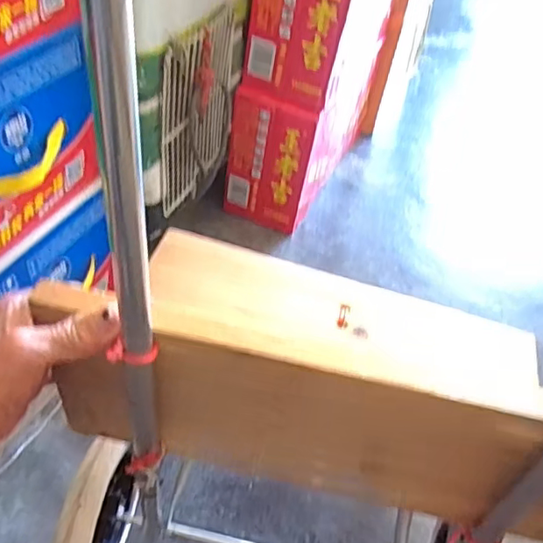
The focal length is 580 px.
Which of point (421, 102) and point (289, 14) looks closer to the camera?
point (289, 14)

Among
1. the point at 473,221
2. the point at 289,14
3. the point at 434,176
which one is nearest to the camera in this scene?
the point at 289,14

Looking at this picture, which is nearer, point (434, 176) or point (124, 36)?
point (124, 36)

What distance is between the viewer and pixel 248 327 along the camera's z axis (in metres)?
0.487

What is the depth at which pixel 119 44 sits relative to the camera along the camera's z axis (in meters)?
0.191

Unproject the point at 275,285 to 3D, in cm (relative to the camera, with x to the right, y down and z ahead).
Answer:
(0.4, 1.3, 52.4)

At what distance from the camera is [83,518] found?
1.393 feet

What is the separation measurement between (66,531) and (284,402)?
20.4 cm

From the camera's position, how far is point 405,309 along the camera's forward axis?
1.707 feet

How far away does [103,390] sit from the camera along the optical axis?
1.307ft

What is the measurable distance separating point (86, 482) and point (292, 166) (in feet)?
1.676

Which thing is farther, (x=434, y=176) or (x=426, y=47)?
(x=426, y=47)

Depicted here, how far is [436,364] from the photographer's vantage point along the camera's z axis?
482mm

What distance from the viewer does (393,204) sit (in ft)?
3.300

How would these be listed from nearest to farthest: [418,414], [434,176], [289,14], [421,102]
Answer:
[418,414]
[289,14]
[434,176]
[421,102]

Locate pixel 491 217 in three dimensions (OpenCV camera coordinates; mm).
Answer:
(379, -93, 998)

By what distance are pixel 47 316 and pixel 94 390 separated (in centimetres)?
9.3

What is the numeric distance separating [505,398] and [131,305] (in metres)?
0.327

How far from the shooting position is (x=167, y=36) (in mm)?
567

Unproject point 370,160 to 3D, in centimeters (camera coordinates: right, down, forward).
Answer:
(18.8, -21.2, 110.7)

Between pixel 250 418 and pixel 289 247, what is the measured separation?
52.6 cm

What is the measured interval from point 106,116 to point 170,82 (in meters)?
0.413

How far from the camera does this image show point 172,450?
404 millimetres
